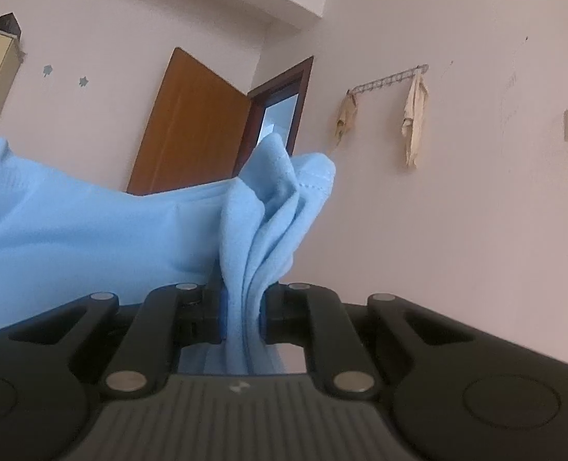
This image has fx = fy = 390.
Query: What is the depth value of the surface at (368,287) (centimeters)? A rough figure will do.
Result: around 127 centimeters
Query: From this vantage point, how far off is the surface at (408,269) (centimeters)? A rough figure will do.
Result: around 114 centimeters
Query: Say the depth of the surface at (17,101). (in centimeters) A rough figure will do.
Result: around 190 centimeters
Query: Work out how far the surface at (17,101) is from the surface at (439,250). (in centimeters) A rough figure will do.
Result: around 242 centimeters
